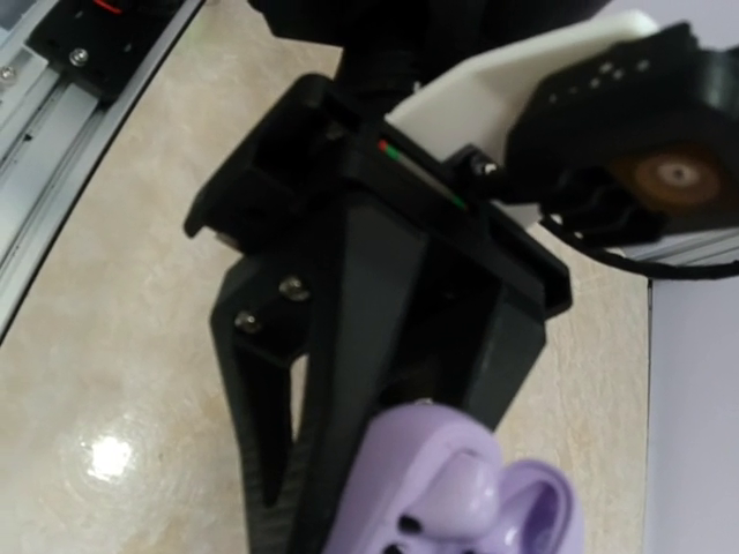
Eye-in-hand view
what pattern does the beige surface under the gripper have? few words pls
mottled, marble-like
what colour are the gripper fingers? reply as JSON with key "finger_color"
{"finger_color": "black"}
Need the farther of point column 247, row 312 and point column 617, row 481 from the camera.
point column 617, row 481
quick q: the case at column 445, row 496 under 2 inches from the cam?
Nope.
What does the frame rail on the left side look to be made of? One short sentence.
It looks like it's made of aluminium.
